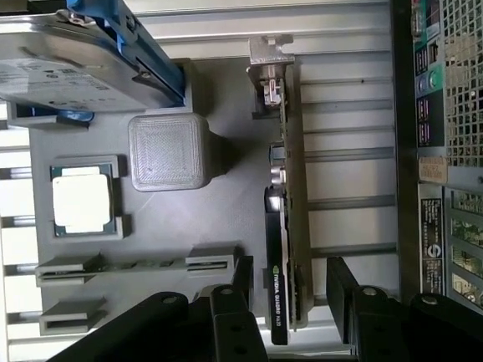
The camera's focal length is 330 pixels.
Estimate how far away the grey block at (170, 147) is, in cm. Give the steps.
True size ≈ 2.9 cm
Endpoints: (168, 113), (173, 189)
Apparent size = √((173 − 168)² + (189 − 113)²) = 76 px
Depth = focal length × true size / apparent size = 330 × 2.9 / 76 = 12.6 cm
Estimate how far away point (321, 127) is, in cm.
26.7
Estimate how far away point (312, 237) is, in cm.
26.9
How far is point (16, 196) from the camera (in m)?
0.265
